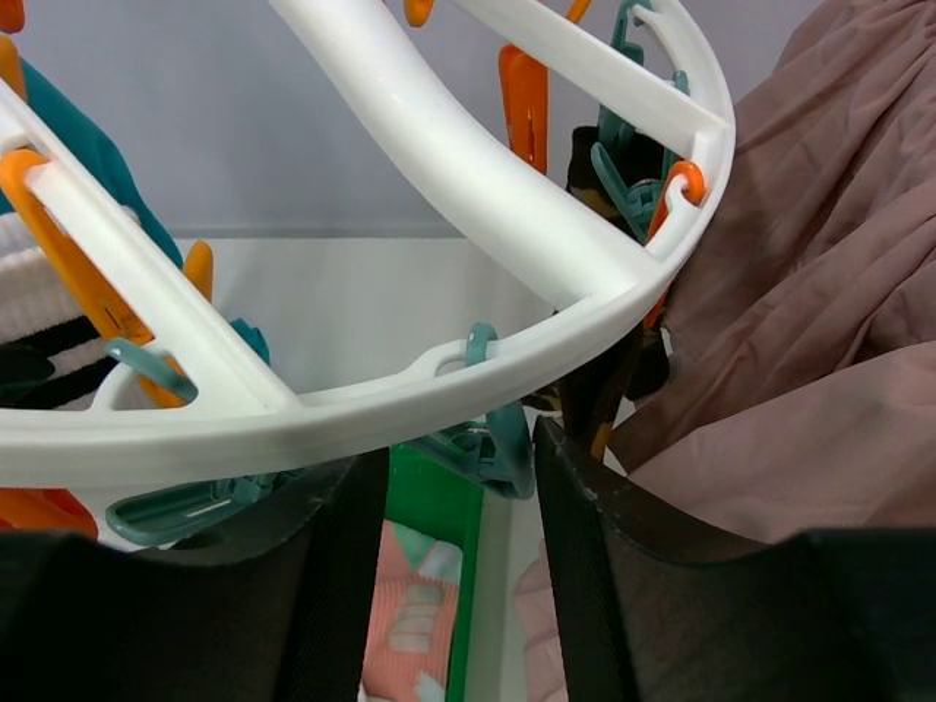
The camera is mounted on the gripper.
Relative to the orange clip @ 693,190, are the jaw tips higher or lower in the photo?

Lower.

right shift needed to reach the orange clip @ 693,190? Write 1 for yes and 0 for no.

1

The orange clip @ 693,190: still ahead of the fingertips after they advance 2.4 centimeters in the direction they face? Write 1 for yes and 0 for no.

1

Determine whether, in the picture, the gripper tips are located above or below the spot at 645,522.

Above.

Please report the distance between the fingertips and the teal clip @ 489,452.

1.0 centimeters.

